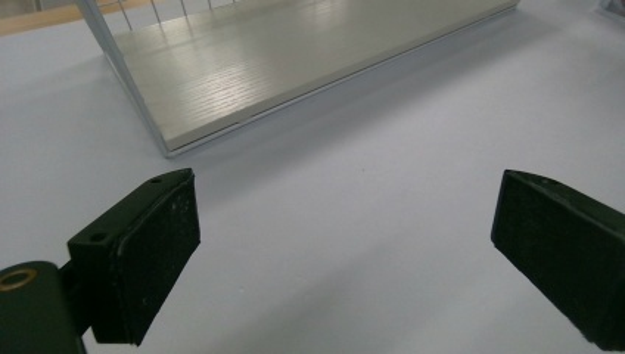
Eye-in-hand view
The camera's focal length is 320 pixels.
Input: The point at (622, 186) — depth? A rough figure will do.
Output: About 20 centimetres
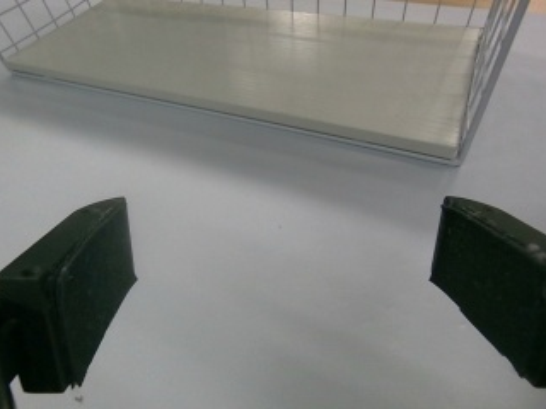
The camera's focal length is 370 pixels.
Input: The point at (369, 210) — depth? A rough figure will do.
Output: About 20 centimetres
